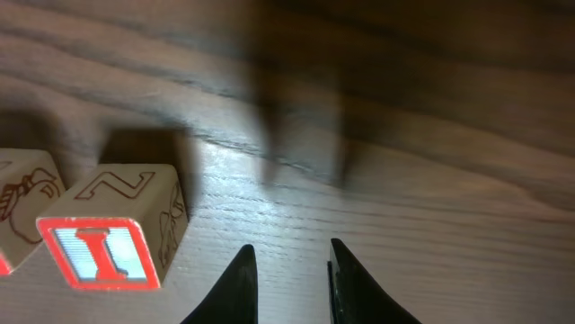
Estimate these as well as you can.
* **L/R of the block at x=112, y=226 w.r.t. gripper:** left
